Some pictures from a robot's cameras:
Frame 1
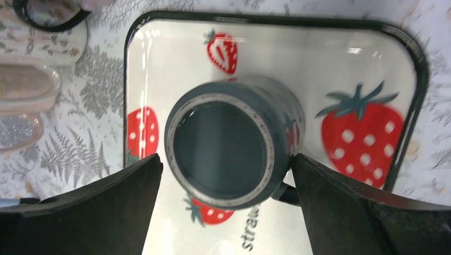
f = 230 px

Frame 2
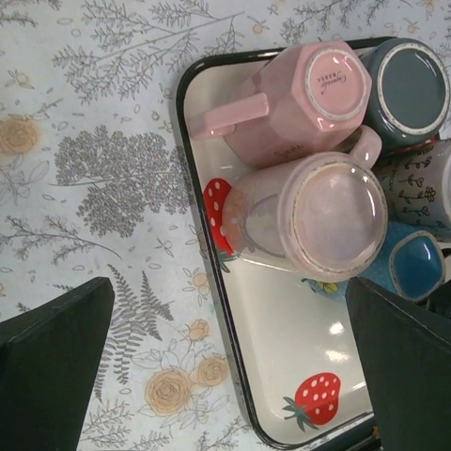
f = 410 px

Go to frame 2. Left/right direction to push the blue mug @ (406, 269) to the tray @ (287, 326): left.
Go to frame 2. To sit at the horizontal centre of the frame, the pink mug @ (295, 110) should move left.
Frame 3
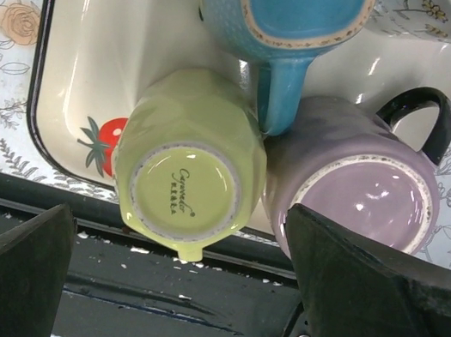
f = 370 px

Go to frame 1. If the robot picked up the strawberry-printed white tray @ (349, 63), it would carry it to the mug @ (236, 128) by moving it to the left in the frame.
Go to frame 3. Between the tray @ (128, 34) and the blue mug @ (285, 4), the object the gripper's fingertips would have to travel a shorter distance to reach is the blue mug.
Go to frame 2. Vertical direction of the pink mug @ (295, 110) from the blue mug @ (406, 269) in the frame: up
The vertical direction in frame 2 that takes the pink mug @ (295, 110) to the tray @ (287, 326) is down.
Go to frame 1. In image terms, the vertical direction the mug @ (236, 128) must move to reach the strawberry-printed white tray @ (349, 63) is up.
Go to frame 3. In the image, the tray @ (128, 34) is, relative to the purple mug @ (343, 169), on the left.
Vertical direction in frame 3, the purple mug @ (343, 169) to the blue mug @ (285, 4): up.
